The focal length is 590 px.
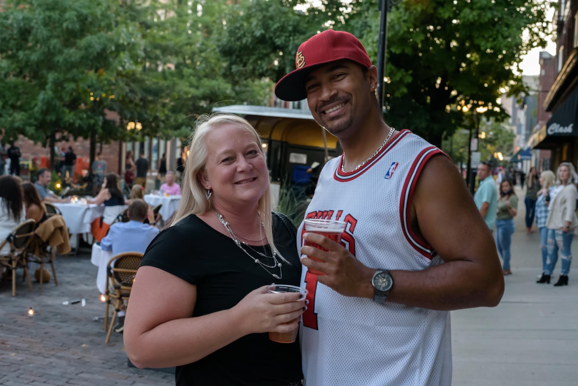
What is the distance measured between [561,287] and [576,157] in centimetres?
1508

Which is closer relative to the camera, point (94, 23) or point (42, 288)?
point (42, 288)

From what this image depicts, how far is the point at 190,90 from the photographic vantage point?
27906 millimetres

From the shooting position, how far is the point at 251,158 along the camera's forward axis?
234cm

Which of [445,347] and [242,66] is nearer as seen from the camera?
[445,347]

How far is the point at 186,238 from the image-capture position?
6.82ft

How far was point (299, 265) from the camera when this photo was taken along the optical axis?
2.41 metres

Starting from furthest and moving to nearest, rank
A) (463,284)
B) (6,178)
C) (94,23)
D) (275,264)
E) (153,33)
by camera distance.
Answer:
(153,33)
(94,23)
(6,178)
(275,264)
(463,284)

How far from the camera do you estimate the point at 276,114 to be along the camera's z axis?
1575 centimetres

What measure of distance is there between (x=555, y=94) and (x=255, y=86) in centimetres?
1476

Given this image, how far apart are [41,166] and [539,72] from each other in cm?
4540

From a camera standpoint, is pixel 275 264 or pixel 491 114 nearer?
pixel 275 264

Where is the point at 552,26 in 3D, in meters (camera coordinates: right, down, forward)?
(8.84, -5.58, 19.92)

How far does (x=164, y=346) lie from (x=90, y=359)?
15.2 ft

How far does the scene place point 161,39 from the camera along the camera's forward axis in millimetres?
27781

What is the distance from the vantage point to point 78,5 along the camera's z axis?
19.6 metres

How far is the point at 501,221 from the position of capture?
10.8 meters

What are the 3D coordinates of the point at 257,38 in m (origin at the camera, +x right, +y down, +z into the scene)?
(-0.96, -4.74, 18.27)

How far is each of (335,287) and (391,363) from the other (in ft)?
1.25

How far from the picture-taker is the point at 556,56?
34062 mm

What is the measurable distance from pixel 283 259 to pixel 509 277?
8946 millimetres

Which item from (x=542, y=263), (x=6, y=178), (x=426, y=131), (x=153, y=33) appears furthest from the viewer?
(x=153, y=33)

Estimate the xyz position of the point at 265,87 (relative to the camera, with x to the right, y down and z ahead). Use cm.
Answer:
(-129, -576, 3241)
